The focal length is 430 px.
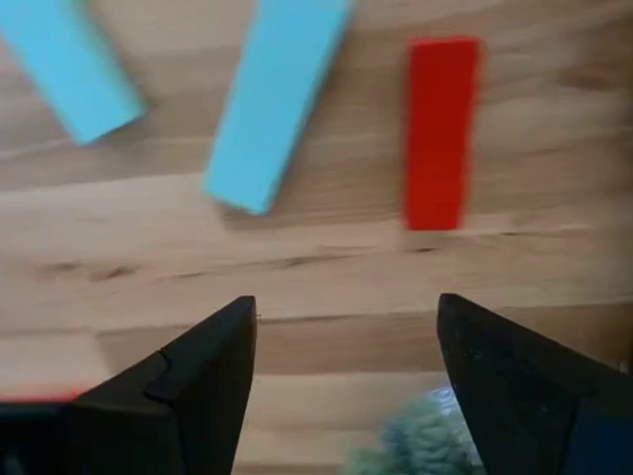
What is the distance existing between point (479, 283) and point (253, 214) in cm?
12.5

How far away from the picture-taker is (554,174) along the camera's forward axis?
198 mm

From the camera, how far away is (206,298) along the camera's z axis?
0.249 metres

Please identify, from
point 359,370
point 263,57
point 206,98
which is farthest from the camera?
point 359,370

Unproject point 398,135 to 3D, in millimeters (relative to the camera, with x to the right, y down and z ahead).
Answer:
(37, -47, 195)

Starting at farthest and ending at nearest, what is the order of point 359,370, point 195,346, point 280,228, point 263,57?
1. point 359,370
2. point 280,228
3. point 263,57
4. point 195,346

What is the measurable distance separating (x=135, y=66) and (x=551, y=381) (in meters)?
0.198

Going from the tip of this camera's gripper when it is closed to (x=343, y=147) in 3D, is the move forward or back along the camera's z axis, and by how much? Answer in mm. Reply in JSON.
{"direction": "forward", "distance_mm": 91}

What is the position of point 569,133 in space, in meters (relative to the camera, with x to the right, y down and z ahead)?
(0.111, -0.046, 0.189)

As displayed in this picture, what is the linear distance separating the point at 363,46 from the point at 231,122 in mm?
64

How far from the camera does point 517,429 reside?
72 millimetres

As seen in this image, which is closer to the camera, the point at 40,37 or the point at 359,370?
the point at 40,37

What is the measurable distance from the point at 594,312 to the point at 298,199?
0.555 feet

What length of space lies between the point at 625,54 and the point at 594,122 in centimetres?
2.7

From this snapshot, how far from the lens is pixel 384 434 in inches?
11.48

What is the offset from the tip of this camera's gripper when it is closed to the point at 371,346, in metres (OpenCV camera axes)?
(0.023, 0.046, 0.147)

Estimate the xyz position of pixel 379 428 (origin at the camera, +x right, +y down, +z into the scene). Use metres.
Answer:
(0.042, 0.129, 0.289)

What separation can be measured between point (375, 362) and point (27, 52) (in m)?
0.235

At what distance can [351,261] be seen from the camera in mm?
229

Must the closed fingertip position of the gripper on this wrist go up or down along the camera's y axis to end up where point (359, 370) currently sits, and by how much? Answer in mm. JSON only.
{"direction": "down", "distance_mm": 63}

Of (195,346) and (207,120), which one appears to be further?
(207,120)

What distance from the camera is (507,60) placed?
6.98 inches

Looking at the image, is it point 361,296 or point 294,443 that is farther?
point 294,443

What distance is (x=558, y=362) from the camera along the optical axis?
69 mm

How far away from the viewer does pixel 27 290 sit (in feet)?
0.841

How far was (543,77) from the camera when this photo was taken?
7.05 inches

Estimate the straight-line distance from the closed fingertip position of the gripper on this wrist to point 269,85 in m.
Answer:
0.102
